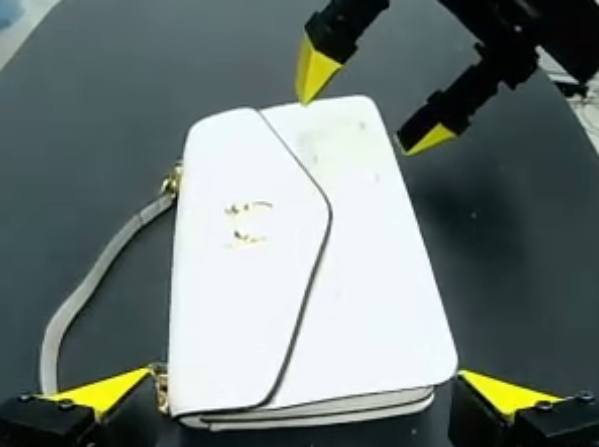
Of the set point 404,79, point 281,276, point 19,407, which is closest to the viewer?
point 19,407

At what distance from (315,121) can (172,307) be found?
151 mm

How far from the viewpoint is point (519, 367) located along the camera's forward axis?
0.739ft

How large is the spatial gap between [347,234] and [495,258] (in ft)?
0.40

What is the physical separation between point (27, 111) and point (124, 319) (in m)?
0.31

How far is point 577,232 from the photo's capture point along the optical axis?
282 mm

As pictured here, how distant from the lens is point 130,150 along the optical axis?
0.35 meters

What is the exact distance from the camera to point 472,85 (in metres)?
0.26

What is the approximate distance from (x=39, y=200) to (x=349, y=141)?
0.26 metres

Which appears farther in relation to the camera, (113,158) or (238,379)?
(113,158)

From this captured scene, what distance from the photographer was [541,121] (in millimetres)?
358

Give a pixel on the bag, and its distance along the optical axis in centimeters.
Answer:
(295,258), 21.5 centimeters

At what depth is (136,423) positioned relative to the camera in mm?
91

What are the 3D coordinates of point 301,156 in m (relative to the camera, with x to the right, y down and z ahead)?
(0.001, -0.042, 0.261)

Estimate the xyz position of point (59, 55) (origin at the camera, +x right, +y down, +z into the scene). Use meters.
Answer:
(-0.322, -0.227, 0.476)

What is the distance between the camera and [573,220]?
28.9cm

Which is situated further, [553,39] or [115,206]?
[115,206]

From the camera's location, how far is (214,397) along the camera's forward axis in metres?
0.18
